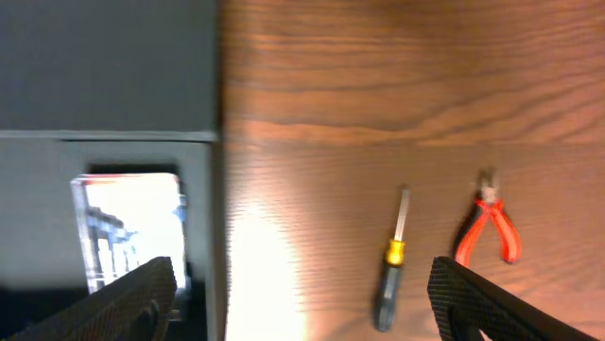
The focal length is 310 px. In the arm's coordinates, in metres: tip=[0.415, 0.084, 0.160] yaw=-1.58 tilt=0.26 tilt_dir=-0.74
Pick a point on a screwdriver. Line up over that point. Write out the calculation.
Screwdriver: at (393, 260)
Where the gripper would land: (265, 164)
Gap right in the picture: about 0.117 m
Gap up in the picture: about -0.094 m
Picture right, in the arm's axes = (cos(yaw), sin(yaw)) = (cos(-1.58), sin(-1.58)) = (-0.009, -1.000)
Picture up, in the arm's axes = (-sin(yaw), cos(yaw)) = (1.000, -0.009)
Move = gap right * picture right + gap up * picture up = 0.117 * (-0.009, -1.000) + (-0.094) * (1.000, -0.009) = (-0.095, -0.116) m
New position = tip + move = (0.415, 0.084) + (-0.095, -0.116) = (0.320, -0.032) m
Distance to move = sqrt((-0.095)^2 + (-0.116)^2) = 0.150 m
Lined up already (within 0.02 m)? 0.150 >= 0.02, so no
